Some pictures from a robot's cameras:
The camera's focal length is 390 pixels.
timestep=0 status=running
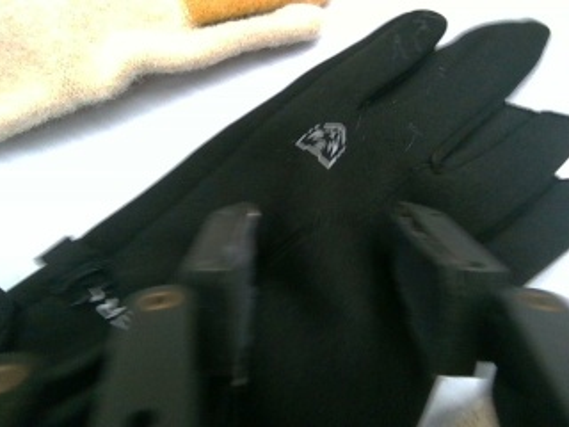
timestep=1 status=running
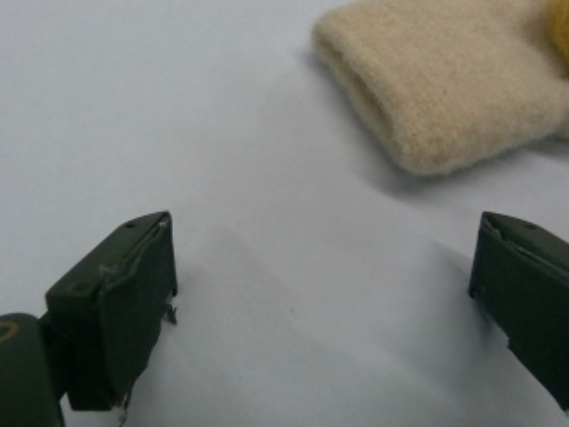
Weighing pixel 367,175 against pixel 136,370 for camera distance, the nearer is pixel 136,370.
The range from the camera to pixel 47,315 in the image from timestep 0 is 9.0 cm.
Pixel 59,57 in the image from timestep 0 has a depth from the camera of 12.0 cm.
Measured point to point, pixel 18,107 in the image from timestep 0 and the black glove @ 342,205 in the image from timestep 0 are 10.2 cm apart.
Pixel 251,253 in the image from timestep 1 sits 10.9 cm from the camera.
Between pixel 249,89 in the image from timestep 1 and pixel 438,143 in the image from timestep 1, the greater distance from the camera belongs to pixel 249,89 in the image from timestep 1.
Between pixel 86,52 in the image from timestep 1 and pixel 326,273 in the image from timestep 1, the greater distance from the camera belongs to pixel 86,52 in the image from timestep 1.
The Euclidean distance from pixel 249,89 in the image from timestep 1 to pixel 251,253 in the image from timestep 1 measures 6.3 cm.
